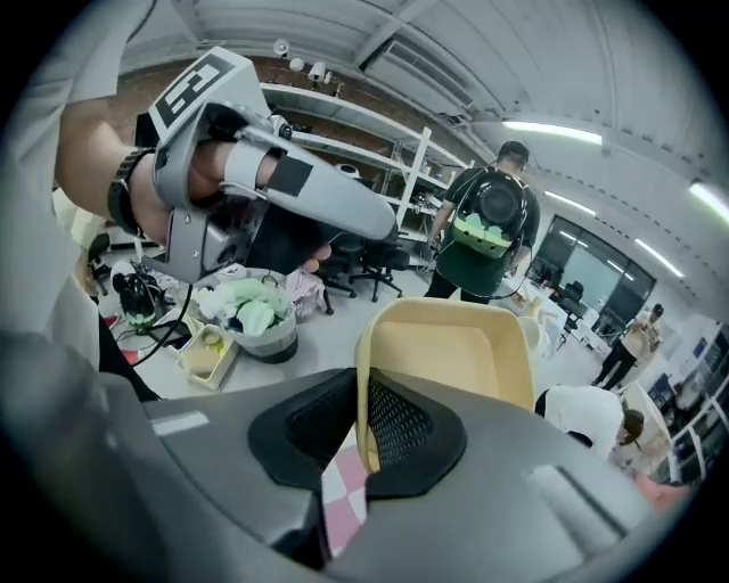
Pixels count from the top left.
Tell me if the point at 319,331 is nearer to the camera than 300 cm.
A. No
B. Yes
B.

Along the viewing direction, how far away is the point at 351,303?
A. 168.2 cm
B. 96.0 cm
A.

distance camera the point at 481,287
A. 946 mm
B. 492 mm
A.

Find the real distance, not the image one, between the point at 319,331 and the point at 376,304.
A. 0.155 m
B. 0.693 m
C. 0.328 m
B.

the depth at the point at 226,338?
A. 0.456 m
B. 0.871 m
B.

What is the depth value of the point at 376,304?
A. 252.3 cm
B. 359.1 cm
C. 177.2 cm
C.

